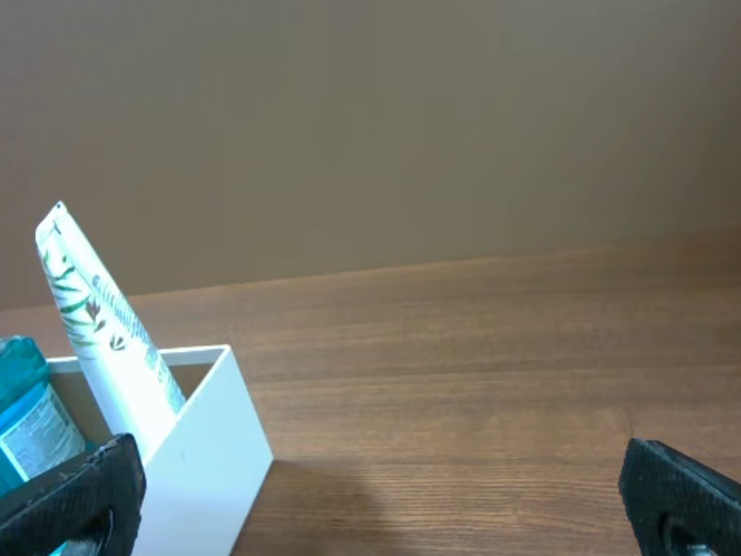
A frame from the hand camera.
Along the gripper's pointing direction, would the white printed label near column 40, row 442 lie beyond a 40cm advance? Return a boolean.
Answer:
False
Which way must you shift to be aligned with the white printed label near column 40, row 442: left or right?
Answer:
Left
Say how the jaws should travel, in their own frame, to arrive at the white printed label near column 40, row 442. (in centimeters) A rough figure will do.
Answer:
Left 22cm, down 15cm, forward 17cm
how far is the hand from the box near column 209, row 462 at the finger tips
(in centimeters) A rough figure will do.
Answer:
23cm
